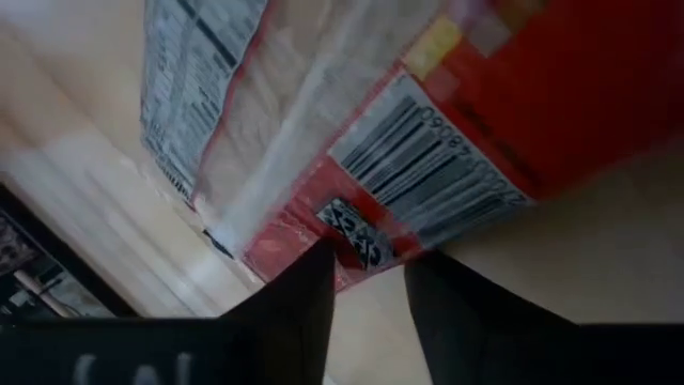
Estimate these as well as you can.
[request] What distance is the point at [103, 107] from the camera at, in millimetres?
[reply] 156 mm.
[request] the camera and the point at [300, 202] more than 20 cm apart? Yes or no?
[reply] No.
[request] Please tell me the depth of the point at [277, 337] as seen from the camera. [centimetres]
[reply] 4.4 cm.
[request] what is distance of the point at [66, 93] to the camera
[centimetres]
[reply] 16.6 cm.
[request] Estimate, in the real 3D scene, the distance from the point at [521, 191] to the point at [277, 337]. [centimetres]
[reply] 5.0 cm.
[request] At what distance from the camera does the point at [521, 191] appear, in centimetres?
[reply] 6.5 cm.
